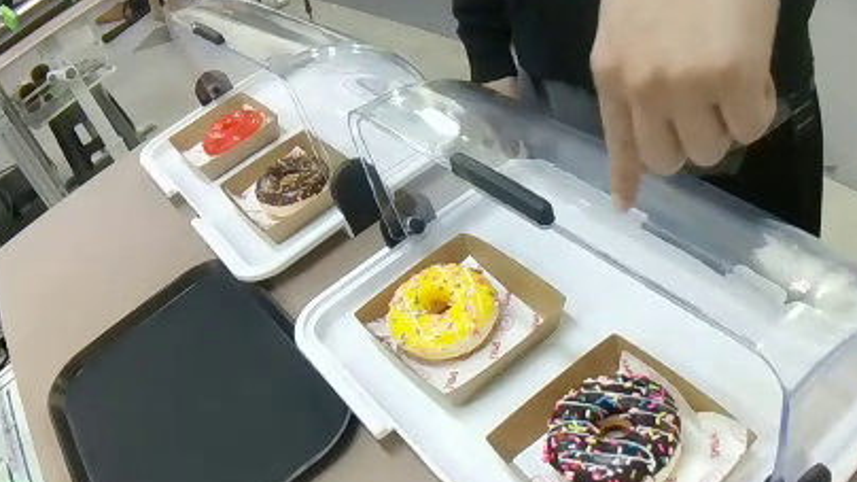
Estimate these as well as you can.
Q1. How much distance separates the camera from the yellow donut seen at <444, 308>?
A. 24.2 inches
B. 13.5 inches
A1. A. 24.2 inches

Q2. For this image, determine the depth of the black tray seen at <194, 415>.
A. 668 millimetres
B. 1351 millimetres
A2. A. 668 millimetres

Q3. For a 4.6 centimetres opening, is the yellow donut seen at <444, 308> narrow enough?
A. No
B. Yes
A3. A. No

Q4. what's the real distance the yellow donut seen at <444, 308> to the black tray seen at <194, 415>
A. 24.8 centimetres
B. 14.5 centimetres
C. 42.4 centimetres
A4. A. 24.8 centimetres

